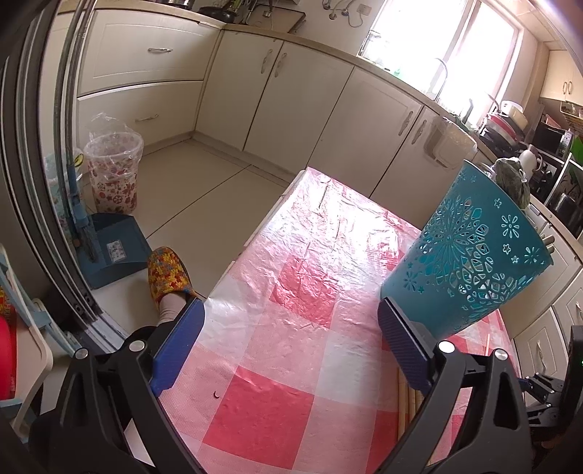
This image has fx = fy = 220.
- Depth of the bundled sticks @ (405, 397) from the viewer?
- 13.6 centimeters
- Tell which is farther away: point (471, 184) or point (339, 165).
- Point (339, 165)
- how about the teal holder @ (470, 262), is it farther than 20 centimeters from the camera
- Nope
- Please report the distance between the lens and point (270, 61).
- 87.0 centimeters
- Please tell me the depth of point (344, 387) as seen from the camera.
- 13.3 centimeters
- Please tell me the depth of point (336, 84) as seen from the camera.
- 86.3 centimeters
- How distant is point (471, 184) from the teal holder @ (470, 262)?
- 5.9 centimeters
- What depth does the camera see point (237, 260) at?
- 17.5 centimeters
